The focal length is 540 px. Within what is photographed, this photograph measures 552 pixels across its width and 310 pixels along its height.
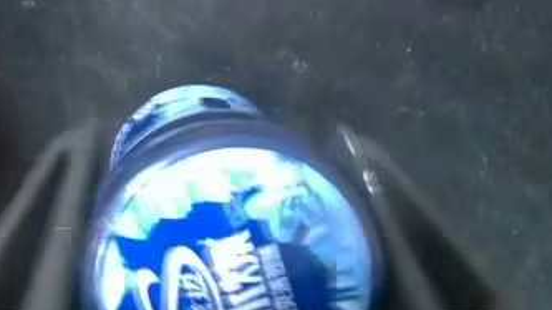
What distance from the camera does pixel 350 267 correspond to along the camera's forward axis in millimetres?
81

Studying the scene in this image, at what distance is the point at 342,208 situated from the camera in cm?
8.2

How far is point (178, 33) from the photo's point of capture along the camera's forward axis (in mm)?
146

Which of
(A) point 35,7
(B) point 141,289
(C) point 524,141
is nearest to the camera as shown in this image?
(B) point 141,289

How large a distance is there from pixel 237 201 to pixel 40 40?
0.318 ft

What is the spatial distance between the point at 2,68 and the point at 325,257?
0.112m

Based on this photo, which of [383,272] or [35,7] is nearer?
[383,272]

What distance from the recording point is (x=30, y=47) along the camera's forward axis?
0.141 meters

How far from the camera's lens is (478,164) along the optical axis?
0.529 feet

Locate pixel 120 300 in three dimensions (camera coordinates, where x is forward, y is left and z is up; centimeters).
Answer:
(7.2, 2.1, -2.0)

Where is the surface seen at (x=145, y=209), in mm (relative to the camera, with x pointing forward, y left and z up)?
(73, 18, -8)

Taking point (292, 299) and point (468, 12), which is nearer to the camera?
point (292, 299)

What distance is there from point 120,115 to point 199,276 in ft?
0.284

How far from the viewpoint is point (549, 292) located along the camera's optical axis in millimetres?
171

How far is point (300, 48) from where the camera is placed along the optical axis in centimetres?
15.0

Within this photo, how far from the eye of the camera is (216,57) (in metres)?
0.148

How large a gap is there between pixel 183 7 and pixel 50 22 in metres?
0.037

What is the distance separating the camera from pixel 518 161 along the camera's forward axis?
0.162 meters

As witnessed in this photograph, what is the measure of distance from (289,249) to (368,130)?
0.086 m

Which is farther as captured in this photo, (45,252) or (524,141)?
(524,141)

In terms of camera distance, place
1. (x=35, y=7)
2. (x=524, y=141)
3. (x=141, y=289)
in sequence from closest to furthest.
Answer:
(x=141, y=289)
(x=35, y=7)
(x=524, y=141)

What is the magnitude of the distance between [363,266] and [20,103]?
11.0 centimetres

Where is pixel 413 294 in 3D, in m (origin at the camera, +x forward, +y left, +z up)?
(0.084, -0.020, -0.021)
